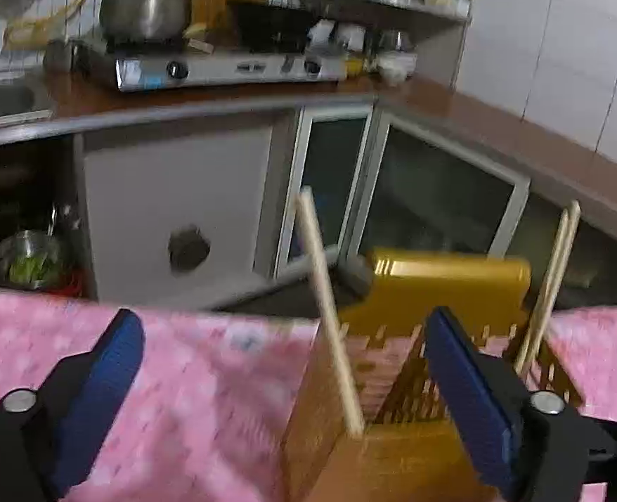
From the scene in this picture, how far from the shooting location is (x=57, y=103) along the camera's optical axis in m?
0.790

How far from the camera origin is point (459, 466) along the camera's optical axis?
0.213 m

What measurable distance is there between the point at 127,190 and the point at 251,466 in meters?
0.843

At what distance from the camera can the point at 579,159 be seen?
1156mm

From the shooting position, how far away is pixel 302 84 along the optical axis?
1.179 meters

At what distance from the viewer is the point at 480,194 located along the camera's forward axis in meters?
1.147

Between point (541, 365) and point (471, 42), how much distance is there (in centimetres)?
168.0

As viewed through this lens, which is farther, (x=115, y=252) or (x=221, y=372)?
(x=115, y=252)

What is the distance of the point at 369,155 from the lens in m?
1.389

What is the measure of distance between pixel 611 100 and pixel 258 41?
1249 millimetres

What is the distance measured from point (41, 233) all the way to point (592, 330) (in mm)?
1220

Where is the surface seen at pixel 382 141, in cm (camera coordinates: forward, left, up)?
(133.9, -23.9, 34.4)

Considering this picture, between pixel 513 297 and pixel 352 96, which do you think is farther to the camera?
pixel 352 96

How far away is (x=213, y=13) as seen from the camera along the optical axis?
1337mm

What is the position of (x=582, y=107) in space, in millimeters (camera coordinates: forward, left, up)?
(1305, -1020, 493)

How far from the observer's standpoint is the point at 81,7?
1.041 m

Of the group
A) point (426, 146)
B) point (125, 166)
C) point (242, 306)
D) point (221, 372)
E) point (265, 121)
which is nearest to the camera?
point (221, 372)

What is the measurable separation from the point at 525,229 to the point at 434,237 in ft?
1.047

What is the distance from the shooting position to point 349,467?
194 mm

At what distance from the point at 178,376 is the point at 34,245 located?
92.7cm

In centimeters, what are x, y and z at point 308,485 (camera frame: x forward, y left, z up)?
(21.4, -0.2, -12.9)

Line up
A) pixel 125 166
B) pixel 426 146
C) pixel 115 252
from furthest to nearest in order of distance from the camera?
pixel 426 146
pixel 115 252
pixel 125 166

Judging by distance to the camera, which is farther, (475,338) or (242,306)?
(242,306)
